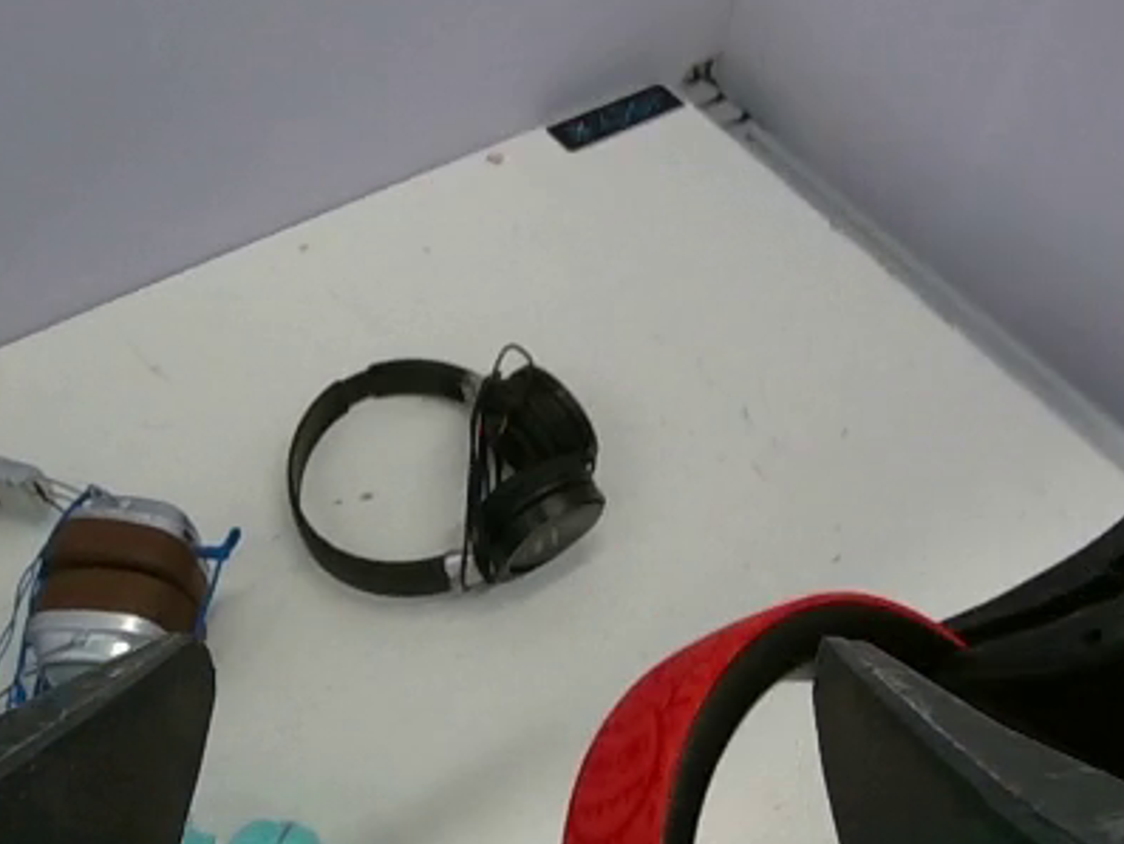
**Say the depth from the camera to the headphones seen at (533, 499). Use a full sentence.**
Measured from the camera, the headphones seen at (533, 499) are 0.563 metres away.

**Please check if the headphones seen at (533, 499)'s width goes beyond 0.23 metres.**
no

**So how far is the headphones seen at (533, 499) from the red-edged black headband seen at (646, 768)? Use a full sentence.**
The actual distance between the headphones seen at (533, 499) and the red-edged black headband seen at (646, 768) is close to 0.331 metres.

